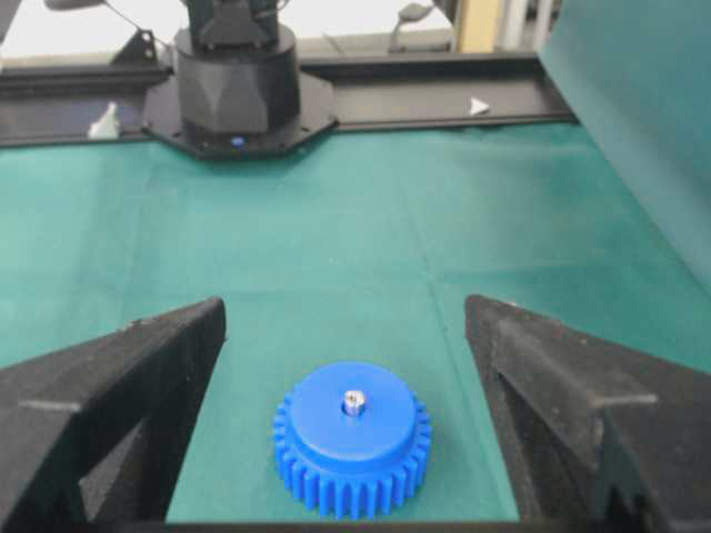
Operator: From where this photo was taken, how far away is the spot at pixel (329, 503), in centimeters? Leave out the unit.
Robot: 39.6
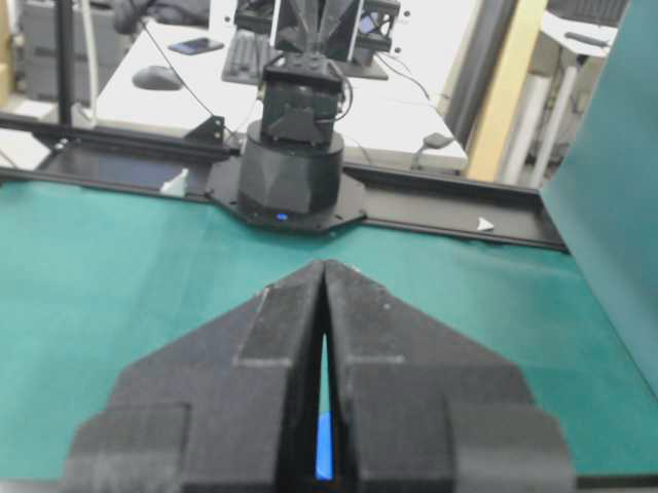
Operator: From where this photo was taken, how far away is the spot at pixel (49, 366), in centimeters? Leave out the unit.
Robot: 51.6
